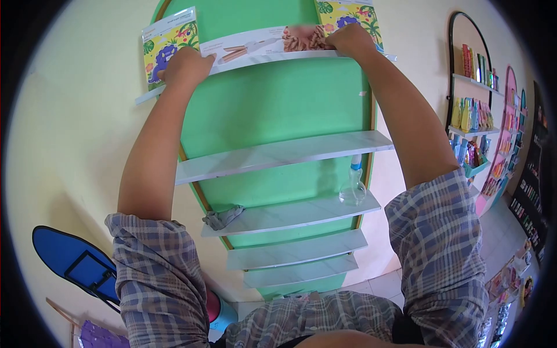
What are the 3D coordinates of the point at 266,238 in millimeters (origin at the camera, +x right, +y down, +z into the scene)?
(-60, 262, 767)

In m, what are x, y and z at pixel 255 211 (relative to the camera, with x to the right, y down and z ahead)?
(-0.085, 0.111, 0.618)

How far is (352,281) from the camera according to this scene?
3.891ft

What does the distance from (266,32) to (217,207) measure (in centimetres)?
58.2

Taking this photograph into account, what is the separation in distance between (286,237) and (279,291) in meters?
0.70

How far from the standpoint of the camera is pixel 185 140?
1.607 feet

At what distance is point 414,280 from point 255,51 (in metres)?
0.49

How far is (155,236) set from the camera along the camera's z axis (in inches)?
6.76

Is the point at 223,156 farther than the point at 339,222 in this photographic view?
No

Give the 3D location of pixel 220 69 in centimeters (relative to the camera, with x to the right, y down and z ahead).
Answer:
(-11.8, -22.2, 29.3)

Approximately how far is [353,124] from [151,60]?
1.974 feet

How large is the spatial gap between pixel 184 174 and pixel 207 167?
0.224 feet

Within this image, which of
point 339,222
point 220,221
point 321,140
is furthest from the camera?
point 339,222

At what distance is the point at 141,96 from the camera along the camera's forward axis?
289 millimetres

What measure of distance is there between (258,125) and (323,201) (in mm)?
340

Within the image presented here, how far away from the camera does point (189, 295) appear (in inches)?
7.14

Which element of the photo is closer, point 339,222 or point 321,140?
point 321,140

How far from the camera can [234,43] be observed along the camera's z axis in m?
0.29

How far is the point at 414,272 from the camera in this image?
0.15 meters

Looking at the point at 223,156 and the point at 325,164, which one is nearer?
the point at 223,156

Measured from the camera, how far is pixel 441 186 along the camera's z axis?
0.487 feet

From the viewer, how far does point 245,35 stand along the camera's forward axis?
28.8 cm

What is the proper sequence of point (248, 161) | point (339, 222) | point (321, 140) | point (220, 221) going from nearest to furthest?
point (248, 161), point (321, 140), point (220, 221), point (339, 222)
